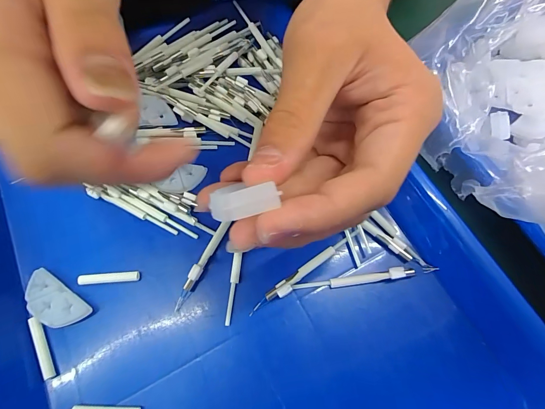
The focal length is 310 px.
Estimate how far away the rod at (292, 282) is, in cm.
17.5
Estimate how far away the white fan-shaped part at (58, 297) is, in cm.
17.1
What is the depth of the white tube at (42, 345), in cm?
16.4
